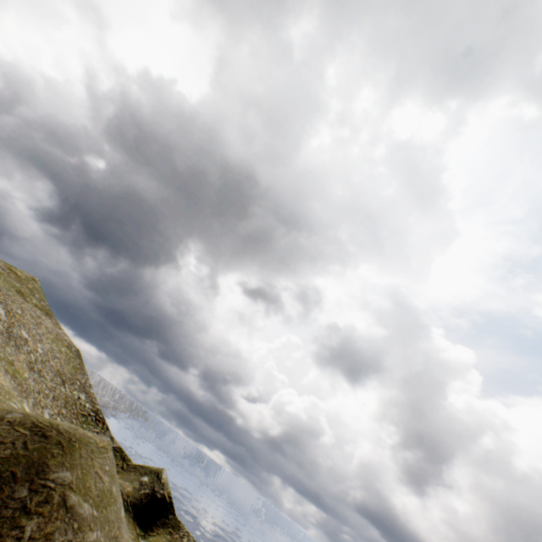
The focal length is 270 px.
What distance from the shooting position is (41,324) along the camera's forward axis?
45.4 metres

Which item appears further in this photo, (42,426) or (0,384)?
(0,384)

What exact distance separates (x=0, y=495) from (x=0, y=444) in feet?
10.8

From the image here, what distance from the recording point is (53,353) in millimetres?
43500

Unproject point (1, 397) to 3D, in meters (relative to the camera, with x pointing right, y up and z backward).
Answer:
(-23.79, -11.17, -23.91)

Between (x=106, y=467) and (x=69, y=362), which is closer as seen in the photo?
(x=106, y=467)

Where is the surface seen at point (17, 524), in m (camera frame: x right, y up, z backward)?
(-12.41, -12.41, -13.26)

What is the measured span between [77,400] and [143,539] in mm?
22753

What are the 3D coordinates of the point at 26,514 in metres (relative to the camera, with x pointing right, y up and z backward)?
(-12.46, -12.42, -13.82)

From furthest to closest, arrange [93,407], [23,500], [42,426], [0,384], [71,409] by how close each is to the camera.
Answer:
[93,407] → [71,409] → [0,384] → [42,426] → [23,500]

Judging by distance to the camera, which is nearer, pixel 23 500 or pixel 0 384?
pixel 23 500

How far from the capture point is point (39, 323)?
4503cm

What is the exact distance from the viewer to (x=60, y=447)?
57.3 feet

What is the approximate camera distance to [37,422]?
1902 centimetres

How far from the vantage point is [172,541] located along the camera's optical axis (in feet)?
99.6

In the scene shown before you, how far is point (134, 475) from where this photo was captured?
3488 cm

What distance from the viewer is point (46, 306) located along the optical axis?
6119 cm

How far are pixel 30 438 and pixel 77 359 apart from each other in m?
39.1

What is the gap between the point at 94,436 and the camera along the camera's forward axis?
2078 cm

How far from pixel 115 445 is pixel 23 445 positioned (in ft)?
94.8

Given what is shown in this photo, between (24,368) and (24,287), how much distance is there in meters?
35.5

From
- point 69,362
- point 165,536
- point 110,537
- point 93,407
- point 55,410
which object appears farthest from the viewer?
point 69,362

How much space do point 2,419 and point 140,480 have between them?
74.5 ft
